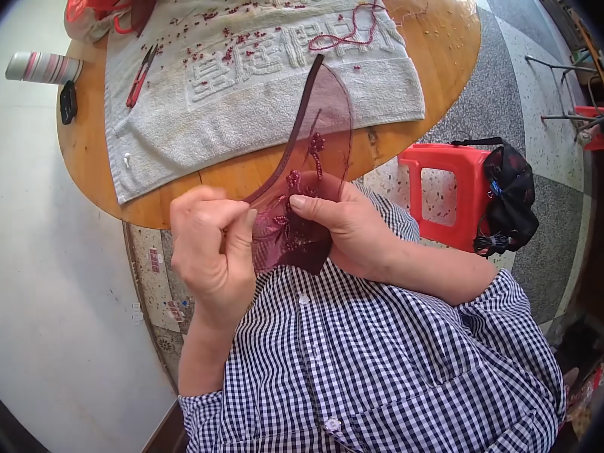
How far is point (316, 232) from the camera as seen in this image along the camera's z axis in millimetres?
235

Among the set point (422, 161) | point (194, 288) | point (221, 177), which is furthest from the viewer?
point (422, 161)

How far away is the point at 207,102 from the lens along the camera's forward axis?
0.23 m

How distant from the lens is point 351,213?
18.6 cm

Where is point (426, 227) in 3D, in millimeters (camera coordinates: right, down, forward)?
(443, 4, 744)

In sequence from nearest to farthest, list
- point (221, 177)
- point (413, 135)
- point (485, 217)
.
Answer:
point (413, 135)
point (221, 177)
point (485, 217)

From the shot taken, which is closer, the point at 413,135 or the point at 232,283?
the point at 232,283

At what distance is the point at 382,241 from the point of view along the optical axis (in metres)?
0.19

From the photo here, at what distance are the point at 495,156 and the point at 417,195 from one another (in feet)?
1.24

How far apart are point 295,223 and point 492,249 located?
1.850ft

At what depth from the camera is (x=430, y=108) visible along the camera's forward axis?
0.21 meters

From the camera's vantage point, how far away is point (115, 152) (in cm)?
25.6

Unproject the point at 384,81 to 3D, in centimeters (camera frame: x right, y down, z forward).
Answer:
(9.0, -15.6, 20.4)

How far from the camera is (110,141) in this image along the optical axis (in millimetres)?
253

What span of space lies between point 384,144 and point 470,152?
1.449 feet

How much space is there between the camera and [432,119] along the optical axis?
0.708 feet

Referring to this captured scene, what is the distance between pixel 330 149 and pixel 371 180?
75.1 centimetres

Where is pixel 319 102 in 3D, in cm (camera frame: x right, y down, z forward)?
(1.9, -12.9, 21.7)

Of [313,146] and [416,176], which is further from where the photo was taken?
[416,176]

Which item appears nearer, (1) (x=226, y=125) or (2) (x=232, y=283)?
(2) (x=232, y=283)

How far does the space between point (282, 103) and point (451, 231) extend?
24.27 inches

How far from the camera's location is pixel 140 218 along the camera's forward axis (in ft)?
0.91

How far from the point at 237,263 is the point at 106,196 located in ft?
0.97
